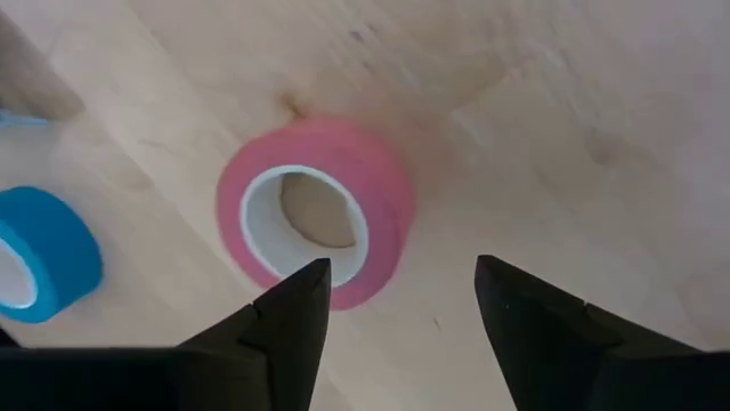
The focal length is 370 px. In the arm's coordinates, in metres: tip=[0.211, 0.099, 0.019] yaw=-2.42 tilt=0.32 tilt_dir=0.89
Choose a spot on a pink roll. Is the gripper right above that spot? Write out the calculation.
Pink roll: at (323, 147)
Spot straight below the gripper: (409, 254)
Gap right in the image ≈ -0.025 m
Gap up in the image ≈ 0.034 m
Image right, in the arm's axes = (cos(yaw), sin(yaw)) = (cos(-2.42), sin(-2.42)) = (-0.751, -0.661)
Image up, in the arm's axes = (-sin(yaw), cos(yaw)) = (0.661, -0.751)
Move = gap right * image right + gap up * image up = -0.025 * (-0.751, -0.661) + 0.034 * (0.661, -0.751) = (0.041, -0.009) m
Goal = tip + move = (0.211, 0.099) + (0.041, -0.009) = (0.252, 0.090) m
Distance to move = sqrt(0.041^2 + (-0.009)^2) = 0.042 m
Lined up (within 0.02 m)? 0.042 >= 0.02, so no
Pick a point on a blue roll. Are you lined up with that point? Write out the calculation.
Blue roll: at (49, 249)
Spot straight below the gripper: (409, 254)
Gap right in the image ≈ -0.156 m
Gap up in the image ≈ -0.020 m
Image right, in the arm's axes = (cos(yaw), sin(yaw)) = (cos(-2.42), sin(-2.42)) = (-0.751, -0.661)
Image up, in the arm's axes = (-sin(yaw), cos(yaw)) = (0.661, -0.751)
Move = gap right * image right + gap up * image up = -0.156 * (-0.751, -0.661) + (-0.020) * (0.661, -0.751) = (0.104, 0.118) m
Goal = tip + move = (0.211, 0.099) + (0.104, 0.118) = (0.315, 0.217) m
Distance to move = sqrt(0.104^2 + 0.118^2) = 0.157 m
Lined up (within 0.02 m)? 0.157 >= 0.02, so no
